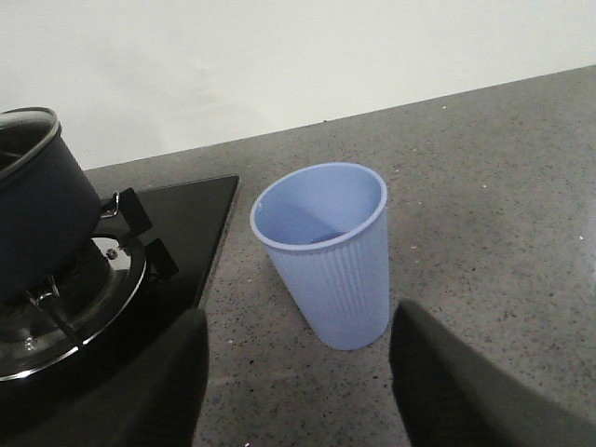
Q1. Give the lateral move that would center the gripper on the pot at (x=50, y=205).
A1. left: 0.181 m

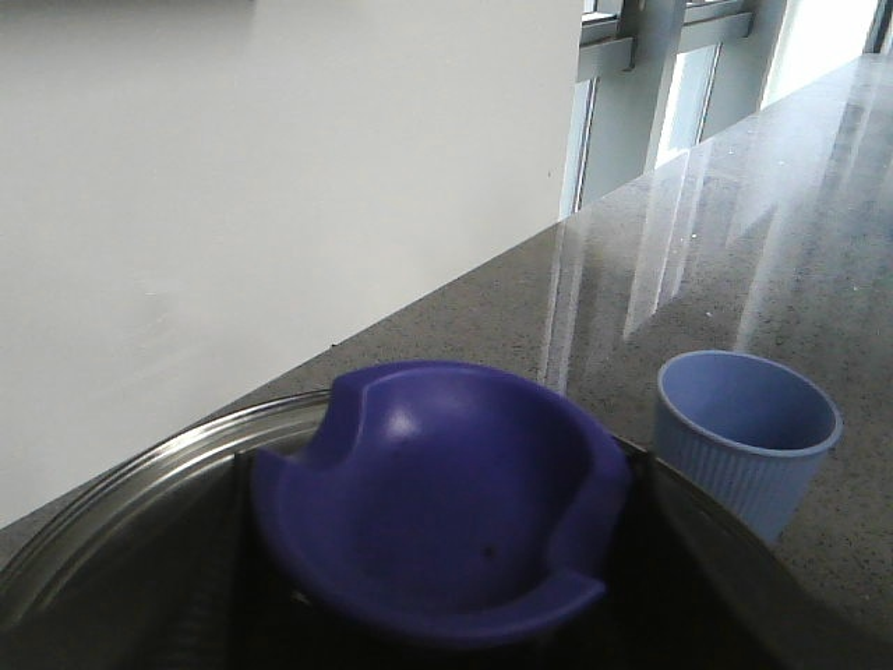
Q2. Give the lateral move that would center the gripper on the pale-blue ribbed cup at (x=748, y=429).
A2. right: 0.162 m

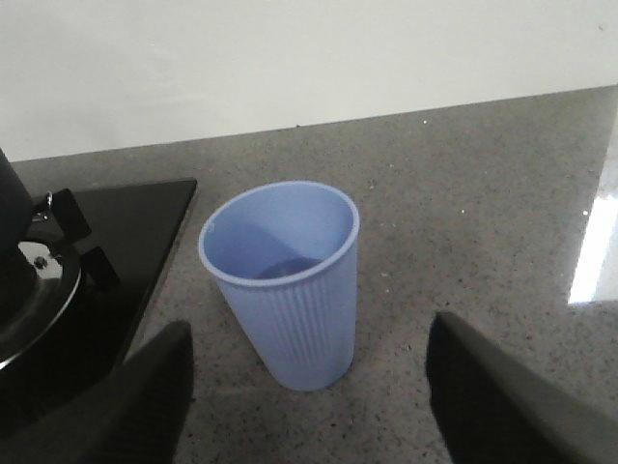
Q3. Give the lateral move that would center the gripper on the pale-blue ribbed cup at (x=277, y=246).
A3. left: 0.020 m

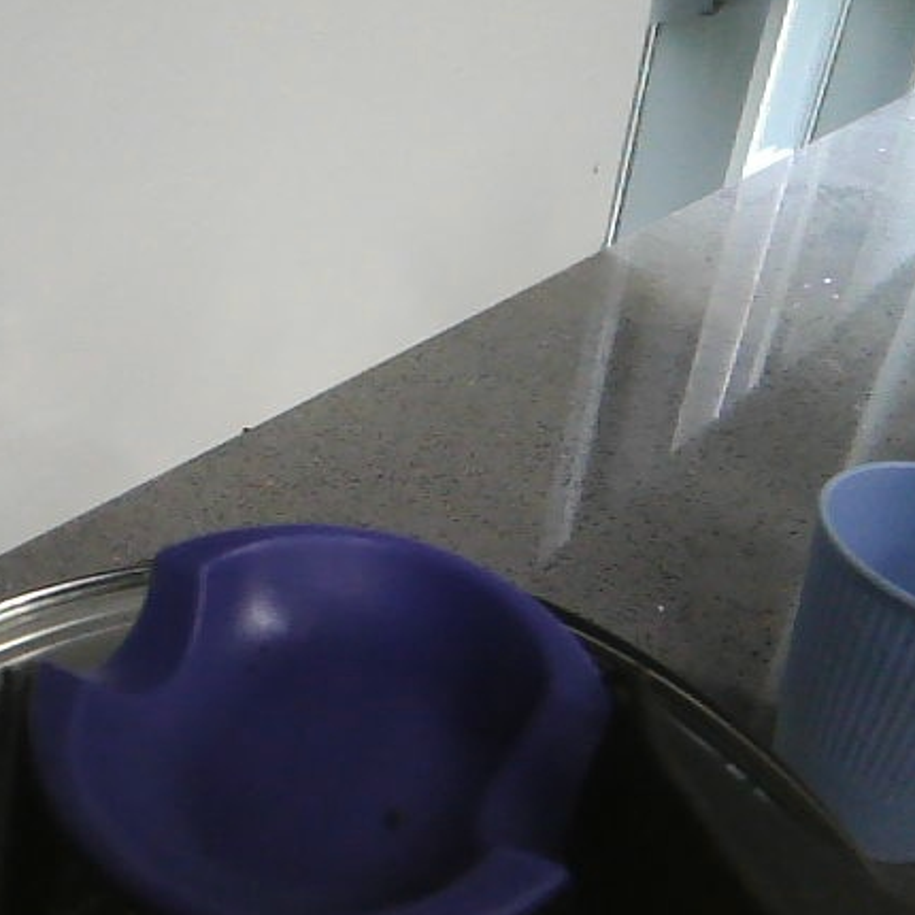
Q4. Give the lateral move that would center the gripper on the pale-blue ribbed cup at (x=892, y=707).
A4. right: 0.160 m

